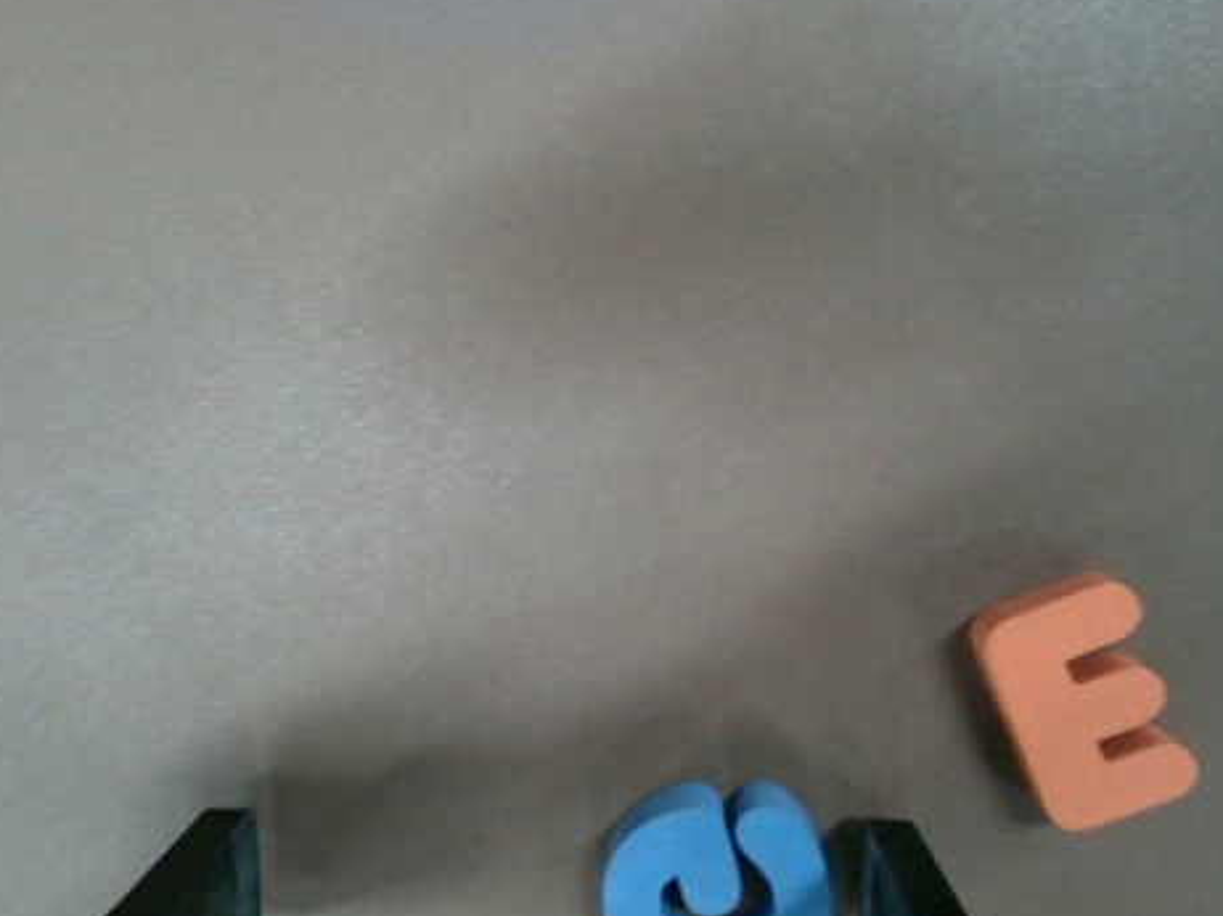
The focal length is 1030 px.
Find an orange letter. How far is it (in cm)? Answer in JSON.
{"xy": [1084, 702], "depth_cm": 13.5}
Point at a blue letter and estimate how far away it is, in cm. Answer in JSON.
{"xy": [718, 893], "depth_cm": 14.2}
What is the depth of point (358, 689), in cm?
14.7
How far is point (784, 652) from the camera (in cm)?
14.4
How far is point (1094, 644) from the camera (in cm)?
13.4
